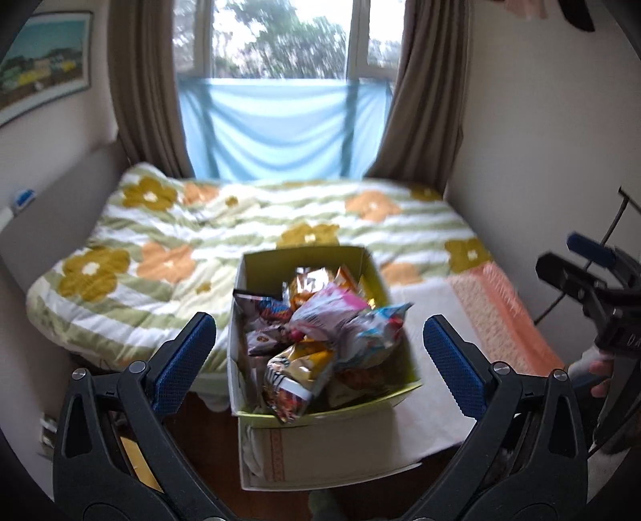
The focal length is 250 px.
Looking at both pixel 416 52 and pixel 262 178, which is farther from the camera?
pixel 262 178

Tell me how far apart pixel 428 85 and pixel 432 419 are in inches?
61.38

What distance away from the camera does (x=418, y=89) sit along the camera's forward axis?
1.118m

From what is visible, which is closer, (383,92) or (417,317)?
(417,317)

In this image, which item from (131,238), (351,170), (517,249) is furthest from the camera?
(351,170)

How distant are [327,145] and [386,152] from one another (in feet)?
1.282

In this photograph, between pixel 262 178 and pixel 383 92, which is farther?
pixel 262 178

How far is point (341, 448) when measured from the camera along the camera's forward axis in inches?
11.48

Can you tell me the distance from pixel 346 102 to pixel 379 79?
281 millimetres

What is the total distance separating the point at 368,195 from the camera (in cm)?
128.5

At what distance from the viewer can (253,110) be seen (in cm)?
132.7

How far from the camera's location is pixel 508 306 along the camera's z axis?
501 mm

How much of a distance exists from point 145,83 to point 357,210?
140.0 centimetres

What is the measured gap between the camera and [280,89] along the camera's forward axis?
1271 millimetres

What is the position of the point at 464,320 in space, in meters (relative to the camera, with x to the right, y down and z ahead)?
(0.345, 0.180, 0.500)

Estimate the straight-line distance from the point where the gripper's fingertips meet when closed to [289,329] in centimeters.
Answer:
22.8

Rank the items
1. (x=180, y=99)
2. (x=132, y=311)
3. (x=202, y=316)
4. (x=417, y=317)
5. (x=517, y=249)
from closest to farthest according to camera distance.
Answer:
(x=202, y=316) < (x=417, y=317) < (x=132, y=311) < (x=517, y=249) < (x=180, y=99)

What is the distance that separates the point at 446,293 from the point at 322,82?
4.460 ft

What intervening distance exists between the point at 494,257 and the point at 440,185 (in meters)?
0.638

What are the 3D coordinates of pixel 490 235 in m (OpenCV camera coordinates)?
(0.928, -0.050, 1.120)

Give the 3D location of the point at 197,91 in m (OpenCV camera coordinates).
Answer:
(-0.759, -0.949, 1.171)

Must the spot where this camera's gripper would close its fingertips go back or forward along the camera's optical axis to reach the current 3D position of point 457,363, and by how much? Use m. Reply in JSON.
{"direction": "back", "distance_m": 0.053}

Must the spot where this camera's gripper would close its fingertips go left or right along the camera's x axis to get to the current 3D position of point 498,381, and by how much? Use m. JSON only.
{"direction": "right", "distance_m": 0.061}

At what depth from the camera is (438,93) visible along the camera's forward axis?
3.864ft

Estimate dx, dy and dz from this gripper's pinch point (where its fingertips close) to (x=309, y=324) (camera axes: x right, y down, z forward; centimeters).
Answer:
(-1.3, 6.0, 15.7)

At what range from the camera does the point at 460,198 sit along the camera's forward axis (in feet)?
4.483

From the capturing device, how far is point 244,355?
34.4 centimetres
